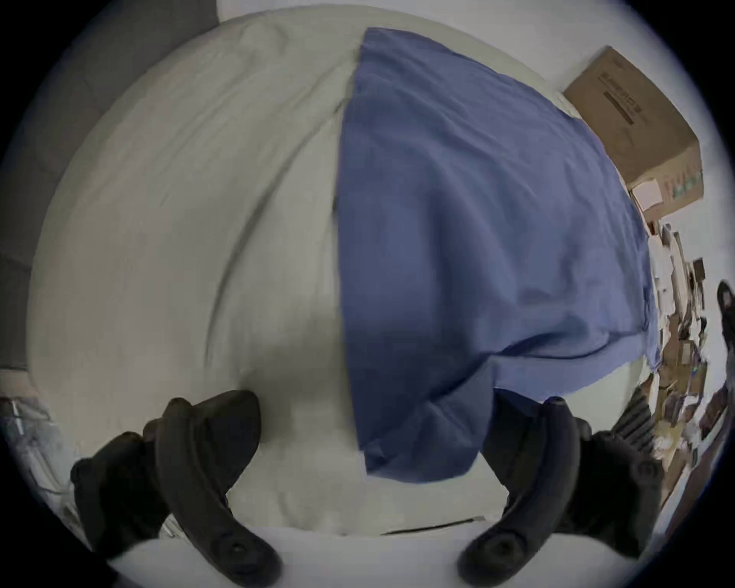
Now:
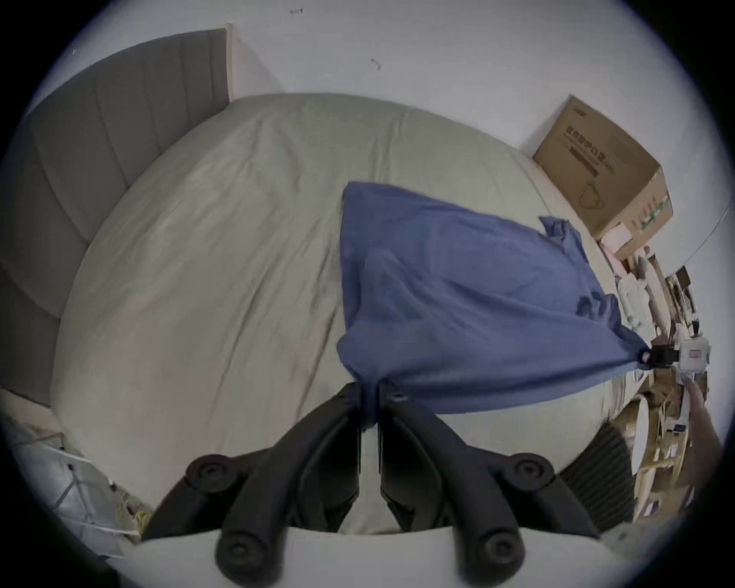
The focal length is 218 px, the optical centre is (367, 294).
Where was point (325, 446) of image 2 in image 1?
on the gripper
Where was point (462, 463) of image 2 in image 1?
on the gripper
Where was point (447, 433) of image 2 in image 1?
on the gripper
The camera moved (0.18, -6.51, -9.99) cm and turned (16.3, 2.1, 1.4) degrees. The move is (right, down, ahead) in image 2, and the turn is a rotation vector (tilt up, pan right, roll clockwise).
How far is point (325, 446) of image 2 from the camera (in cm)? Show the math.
In image 1: it moves with the camera, so can't triangulate
Estimated depth ≈ 5.9 cm
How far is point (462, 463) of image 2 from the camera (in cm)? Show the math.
In image 1: it moves with the camera, so can't triangulate
Estimated depth ≈ 4.7 cm
